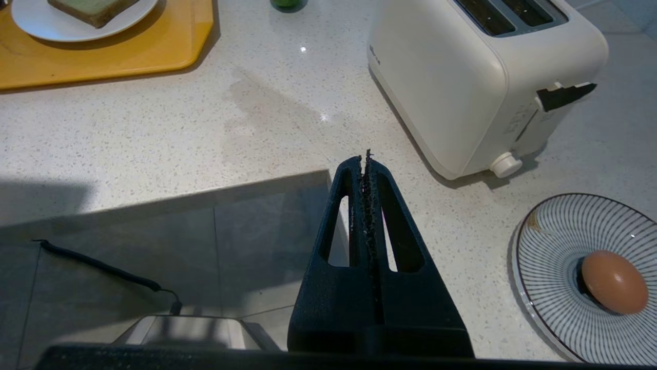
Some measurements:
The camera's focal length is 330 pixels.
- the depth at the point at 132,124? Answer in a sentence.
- The depth at the point at 132,124 is 411 mm.
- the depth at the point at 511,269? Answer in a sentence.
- The depth at the point at 511,269 is 344 mm.
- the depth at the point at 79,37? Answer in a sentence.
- The depth at the point at 79,37 is 459 mm.
